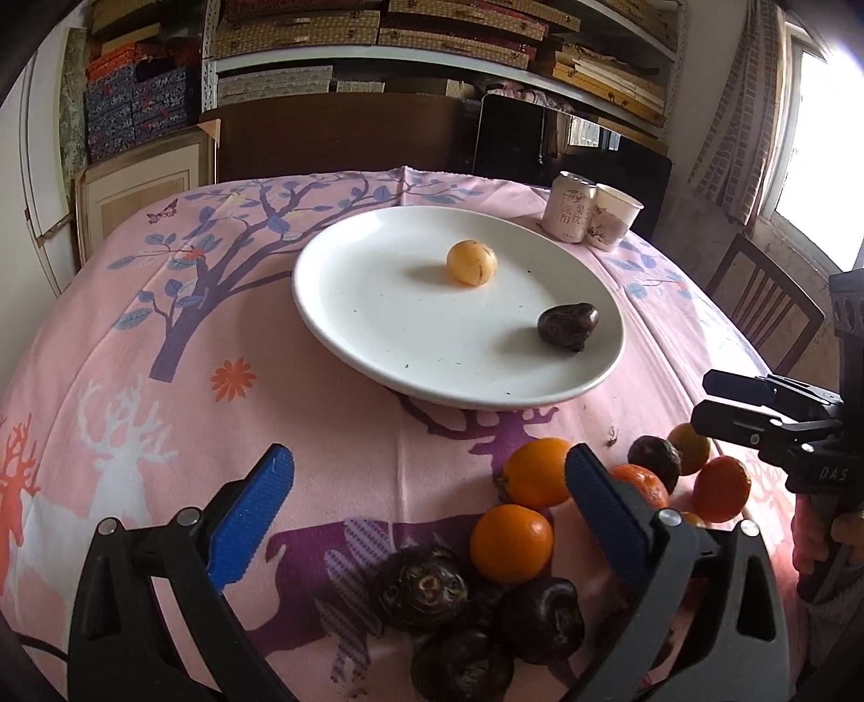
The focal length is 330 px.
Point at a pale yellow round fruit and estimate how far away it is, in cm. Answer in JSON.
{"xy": [472, 262], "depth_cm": 26.0}
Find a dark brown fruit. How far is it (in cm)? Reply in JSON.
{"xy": [655, 454], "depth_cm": 14.6}
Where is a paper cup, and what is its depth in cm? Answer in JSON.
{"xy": [616, 210], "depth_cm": 36.1}
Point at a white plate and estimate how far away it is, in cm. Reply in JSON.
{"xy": [376, 291], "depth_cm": 25.3}
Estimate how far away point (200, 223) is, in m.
0.329
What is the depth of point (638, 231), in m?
1.217
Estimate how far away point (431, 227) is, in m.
0.321
